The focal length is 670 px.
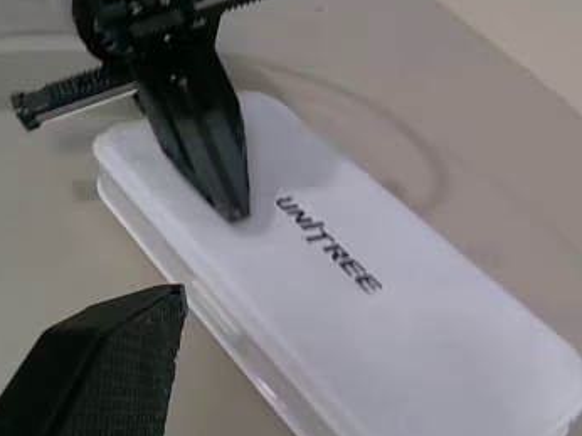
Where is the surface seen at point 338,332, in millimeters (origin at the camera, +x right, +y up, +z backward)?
(15, -36, -208)

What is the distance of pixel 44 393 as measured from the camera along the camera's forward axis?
0.068 m

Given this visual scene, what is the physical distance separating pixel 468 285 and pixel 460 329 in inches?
0.82

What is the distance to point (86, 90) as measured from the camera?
10.24 inches

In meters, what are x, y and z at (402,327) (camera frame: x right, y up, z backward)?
(0.037, -0.036, -0.212)

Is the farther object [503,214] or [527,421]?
[503,214]

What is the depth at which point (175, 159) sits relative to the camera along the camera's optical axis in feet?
0.802

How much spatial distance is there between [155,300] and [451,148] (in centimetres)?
26.8

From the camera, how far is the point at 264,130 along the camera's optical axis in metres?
0.289

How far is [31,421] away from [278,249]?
171 mm

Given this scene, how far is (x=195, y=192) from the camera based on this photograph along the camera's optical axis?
0.830 ft

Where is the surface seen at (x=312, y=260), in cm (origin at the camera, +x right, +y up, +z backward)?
(0.8, -1.5, -23.1)

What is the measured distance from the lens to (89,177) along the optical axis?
292 millimetres

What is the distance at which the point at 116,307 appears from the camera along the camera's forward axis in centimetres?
8.9

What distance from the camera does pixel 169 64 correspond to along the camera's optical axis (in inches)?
9.91

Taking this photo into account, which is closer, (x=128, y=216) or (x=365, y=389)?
(x=365, y=389)

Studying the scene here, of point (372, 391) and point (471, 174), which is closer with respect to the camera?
point (372, 391)

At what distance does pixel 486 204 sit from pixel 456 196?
15 millimetres

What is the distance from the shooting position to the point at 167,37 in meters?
0.253

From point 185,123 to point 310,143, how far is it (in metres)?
0.062

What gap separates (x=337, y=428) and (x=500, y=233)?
144mm
